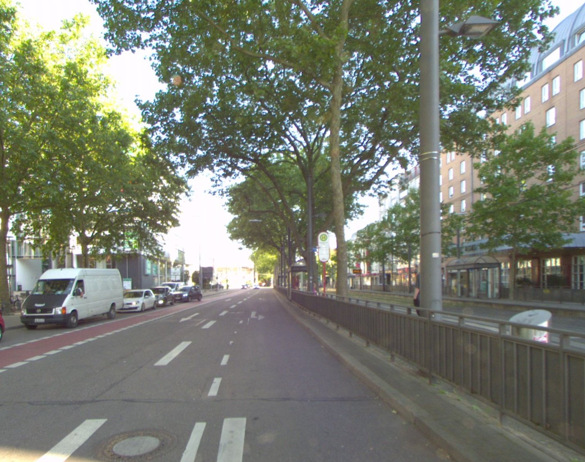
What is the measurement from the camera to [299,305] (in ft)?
68.0

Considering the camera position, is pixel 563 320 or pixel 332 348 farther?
pixel 563 320

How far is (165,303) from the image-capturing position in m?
27.4

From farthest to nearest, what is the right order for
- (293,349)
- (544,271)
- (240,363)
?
(544,271), (293,349), (240,363)

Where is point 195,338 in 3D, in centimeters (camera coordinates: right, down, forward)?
(-312, 337, 1112)

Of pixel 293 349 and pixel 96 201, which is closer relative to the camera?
pixel 293 349

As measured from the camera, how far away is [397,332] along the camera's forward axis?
609cm

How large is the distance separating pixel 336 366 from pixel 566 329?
34.4ft

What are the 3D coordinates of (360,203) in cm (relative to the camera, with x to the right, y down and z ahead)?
(763, -299, 4647)

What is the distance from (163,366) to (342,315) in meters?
4.82

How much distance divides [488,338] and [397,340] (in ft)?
7.99

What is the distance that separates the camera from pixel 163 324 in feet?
50.3

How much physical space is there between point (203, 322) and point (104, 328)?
413 cm

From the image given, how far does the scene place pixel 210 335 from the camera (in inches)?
457

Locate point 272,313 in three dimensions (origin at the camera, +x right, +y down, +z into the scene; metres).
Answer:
(-1.19, 4.45, 19.66)

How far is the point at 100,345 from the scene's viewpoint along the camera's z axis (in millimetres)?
9682

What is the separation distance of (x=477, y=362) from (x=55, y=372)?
736cm

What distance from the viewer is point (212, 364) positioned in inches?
285

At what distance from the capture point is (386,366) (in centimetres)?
654

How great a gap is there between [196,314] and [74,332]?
7553 mm

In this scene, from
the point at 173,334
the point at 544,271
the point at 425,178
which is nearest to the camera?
the point at 425,178

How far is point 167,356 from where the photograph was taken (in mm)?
8227
